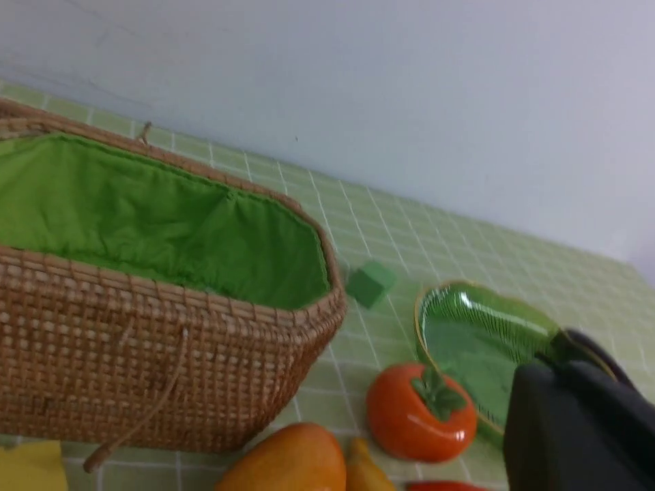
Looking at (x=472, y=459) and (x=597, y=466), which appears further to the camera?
(x=472, y=459)

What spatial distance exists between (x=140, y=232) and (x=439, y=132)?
0.456 meters

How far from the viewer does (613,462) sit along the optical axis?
0.283 ft

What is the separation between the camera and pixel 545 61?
0.770 metres

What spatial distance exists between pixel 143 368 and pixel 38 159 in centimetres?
17.2

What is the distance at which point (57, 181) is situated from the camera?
1.397 feet

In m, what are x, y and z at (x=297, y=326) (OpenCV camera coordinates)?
(-0.017, 0.048, 0.359)

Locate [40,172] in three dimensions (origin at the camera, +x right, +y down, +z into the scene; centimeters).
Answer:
(-19.5, -5.0, 41.7)

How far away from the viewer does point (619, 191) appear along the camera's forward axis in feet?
3.014

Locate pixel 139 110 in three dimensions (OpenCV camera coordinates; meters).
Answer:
(-0.212, -0.152, 0.695)

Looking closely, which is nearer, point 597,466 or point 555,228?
point 597,466

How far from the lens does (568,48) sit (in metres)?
0.767

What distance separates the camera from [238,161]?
0.730 metres

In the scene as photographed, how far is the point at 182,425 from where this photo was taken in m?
0.376

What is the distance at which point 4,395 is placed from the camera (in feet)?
1.100

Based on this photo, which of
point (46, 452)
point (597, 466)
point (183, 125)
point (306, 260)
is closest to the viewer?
point (597, 466)

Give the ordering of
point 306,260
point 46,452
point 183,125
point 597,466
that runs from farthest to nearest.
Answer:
1. point 183,125
2. point 306,260
3. point 46,452
4. point 597,466

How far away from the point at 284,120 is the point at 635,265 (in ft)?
2.126

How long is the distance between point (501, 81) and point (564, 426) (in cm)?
73.9

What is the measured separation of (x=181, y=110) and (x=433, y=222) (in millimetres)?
367

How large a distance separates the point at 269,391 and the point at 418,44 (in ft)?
1.630

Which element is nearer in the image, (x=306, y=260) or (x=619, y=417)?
(x=619, y=417)

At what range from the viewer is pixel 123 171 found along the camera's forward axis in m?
0.440
